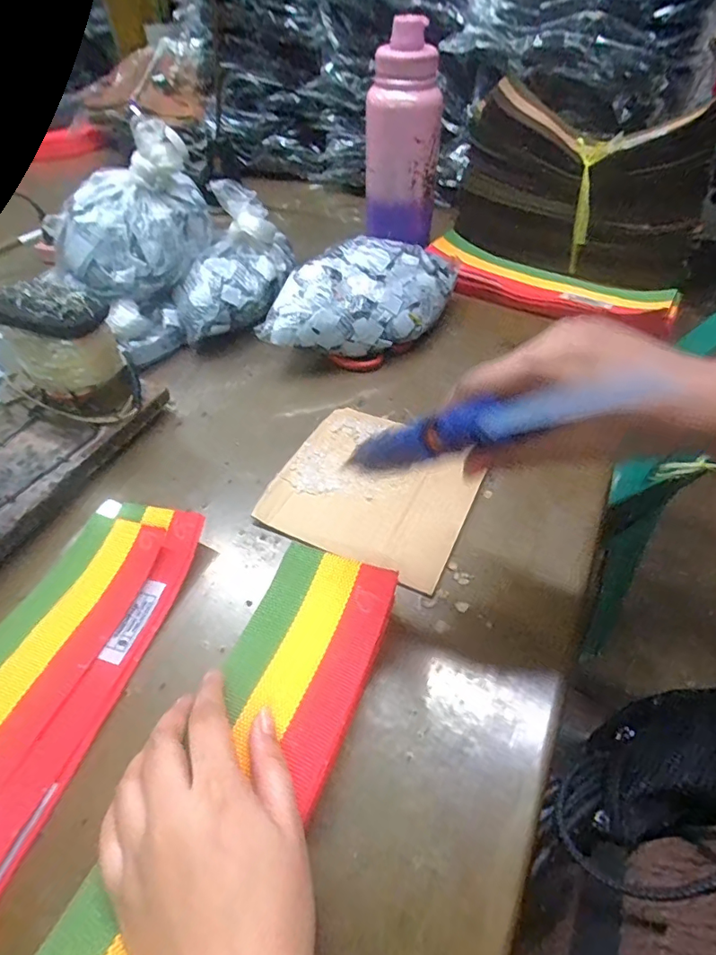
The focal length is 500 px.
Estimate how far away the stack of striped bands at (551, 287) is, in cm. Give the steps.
Edges: (428, 248), (678, 314)
Actual size ≈ 31.8 cm
Size in the image = √((678 - 428)² + (314 - 248)²) = 259 px
Depth = focal length × actual size / size in the image = 500 × 31.8 / 259 = 61.4 cm
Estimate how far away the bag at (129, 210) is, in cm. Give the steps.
Edges: (181, 137), (62, 275)
Actual size ≈ 19.4 cm
Size in the image = √((181 - 62)² + (275 - 137)²) = 182 px
Depth = focal length × actual size / size in the image = 500 × 19.4 / 182 = 53.3 cm
